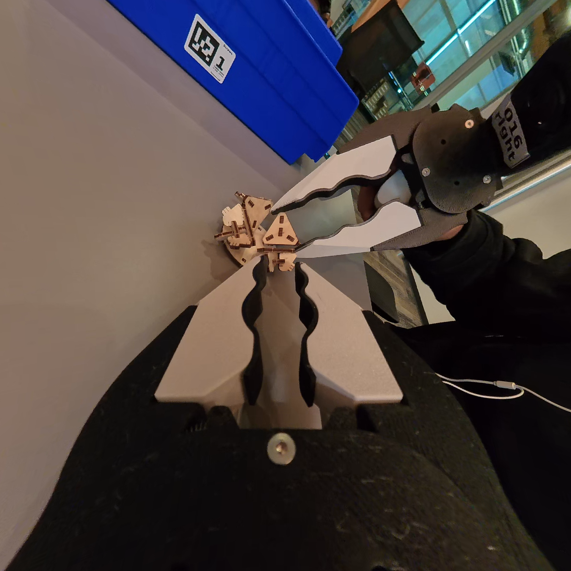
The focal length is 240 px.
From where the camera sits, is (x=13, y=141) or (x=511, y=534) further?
(x=13, y=141)

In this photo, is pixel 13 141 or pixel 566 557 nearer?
pixel 13 141

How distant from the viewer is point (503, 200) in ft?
7.564

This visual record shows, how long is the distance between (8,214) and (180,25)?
0.229 metres

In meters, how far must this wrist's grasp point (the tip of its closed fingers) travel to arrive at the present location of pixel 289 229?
0.034

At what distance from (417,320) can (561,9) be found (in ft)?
12.785

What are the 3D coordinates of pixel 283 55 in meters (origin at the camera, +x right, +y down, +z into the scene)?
(-0.002, -0.211, 0.220)

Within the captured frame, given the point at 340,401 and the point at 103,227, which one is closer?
the point at 340,401

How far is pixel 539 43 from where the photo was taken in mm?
3306

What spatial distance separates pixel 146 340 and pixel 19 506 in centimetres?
6.3

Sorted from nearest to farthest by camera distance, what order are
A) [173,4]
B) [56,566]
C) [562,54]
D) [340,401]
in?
[56,566] → [340,401] → [562,54] → [173,4]

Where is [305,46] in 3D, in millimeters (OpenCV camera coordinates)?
(18, -212, 213)

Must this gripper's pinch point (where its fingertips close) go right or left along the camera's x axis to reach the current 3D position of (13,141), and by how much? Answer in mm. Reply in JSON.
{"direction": "left", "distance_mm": 133}

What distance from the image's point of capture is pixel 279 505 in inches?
1.68

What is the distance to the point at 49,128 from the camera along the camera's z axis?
0.131 meters

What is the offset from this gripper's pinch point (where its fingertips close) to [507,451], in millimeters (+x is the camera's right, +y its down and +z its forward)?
(193, 159, 56)

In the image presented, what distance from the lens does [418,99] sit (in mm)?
4866

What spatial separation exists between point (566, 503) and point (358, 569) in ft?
0.879

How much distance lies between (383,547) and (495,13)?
24.419 ft

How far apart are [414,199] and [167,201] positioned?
0.590ft

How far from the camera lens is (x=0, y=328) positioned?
90 mm

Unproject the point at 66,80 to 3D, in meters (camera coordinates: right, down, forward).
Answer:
(-0.137, -0.128, 0.150)

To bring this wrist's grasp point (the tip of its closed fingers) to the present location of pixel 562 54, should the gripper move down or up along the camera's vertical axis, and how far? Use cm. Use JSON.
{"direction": "up", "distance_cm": 8.0}

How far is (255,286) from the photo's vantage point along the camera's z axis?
0.107 meters

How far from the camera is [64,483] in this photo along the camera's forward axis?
4.8 cm

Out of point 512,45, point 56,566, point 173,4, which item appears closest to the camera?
point 56,566

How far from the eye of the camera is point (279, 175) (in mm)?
285
